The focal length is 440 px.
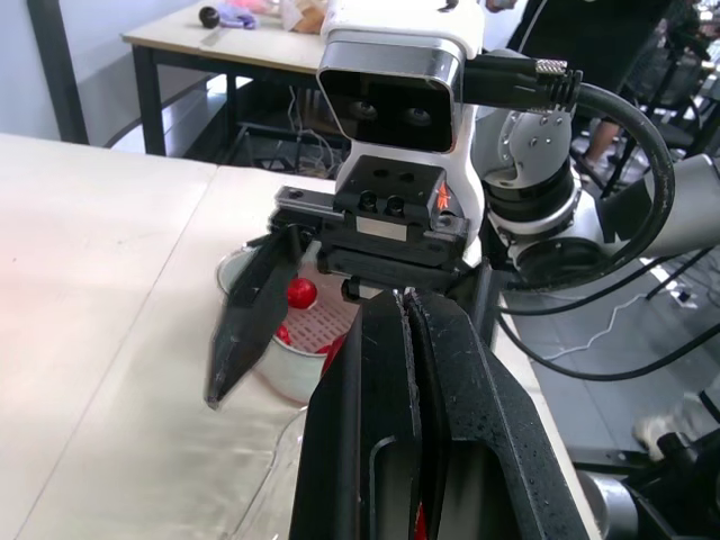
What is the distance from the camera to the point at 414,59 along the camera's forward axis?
117 mm

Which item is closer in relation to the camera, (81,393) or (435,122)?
(435,122)

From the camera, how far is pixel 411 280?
16.6 centimetres

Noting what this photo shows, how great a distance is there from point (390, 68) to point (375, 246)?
6.5cm

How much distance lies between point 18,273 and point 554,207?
0.504 meters

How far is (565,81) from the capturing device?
117 millimetres

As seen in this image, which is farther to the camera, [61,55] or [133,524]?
[61,55]

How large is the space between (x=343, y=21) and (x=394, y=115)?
2.9cm

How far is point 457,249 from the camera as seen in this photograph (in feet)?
0.507

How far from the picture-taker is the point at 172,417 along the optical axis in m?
0.344

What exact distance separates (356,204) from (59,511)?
290mm

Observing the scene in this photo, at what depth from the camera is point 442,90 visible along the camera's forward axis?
0.117 metres

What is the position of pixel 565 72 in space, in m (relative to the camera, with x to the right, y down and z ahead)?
(0.053, -0.054, 0.117)

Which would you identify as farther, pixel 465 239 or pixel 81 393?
pixel 81 393

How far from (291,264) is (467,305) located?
0.068 m

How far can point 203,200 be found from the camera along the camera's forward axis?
0.612 m

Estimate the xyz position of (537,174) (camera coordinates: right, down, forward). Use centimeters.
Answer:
(10.3, -5.9, 26.4)

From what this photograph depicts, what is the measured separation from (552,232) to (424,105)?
208 millimetres

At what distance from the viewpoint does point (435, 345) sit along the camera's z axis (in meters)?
0.070

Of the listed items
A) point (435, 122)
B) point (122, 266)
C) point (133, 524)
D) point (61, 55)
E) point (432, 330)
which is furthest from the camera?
point (61, 55)

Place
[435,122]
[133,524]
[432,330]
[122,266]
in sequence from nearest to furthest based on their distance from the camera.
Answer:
[432,330]
[435,122]
[133,524]
[122,266]

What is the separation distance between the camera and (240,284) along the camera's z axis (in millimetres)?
151

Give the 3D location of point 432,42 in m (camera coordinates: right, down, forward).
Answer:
(0.018, -0.062, 0.117)
